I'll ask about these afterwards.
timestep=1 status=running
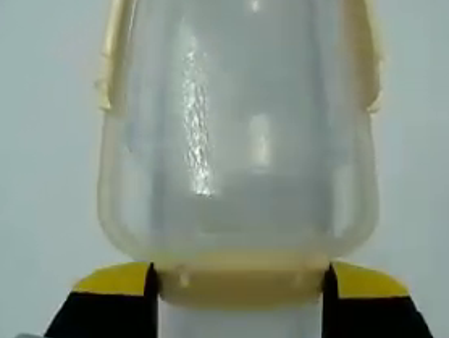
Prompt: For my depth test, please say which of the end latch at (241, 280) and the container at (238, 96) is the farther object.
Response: The container.

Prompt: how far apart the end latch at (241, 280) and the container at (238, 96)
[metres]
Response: 0.092m.

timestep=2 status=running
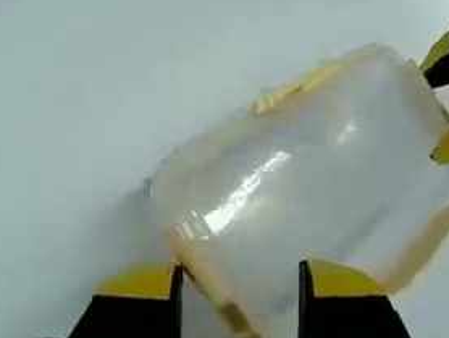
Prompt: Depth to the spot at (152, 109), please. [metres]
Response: 0.215m.

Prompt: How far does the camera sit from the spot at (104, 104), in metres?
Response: 0.207m.

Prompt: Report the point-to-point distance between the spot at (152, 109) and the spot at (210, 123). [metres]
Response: 0.039m.

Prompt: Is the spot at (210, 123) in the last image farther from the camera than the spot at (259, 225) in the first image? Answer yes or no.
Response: Yes.

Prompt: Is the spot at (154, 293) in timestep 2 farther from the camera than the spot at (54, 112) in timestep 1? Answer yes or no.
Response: No.

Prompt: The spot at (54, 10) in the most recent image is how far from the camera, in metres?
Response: 0.212m.

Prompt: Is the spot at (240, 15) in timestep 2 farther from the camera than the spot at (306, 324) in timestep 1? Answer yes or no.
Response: Yes.

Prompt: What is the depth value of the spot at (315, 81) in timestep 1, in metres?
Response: 0.169m.

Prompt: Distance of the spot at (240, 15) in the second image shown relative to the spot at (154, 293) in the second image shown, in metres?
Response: 0.226m.

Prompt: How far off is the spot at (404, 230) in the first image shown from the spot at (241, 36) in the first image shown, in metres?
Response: 0.158m.

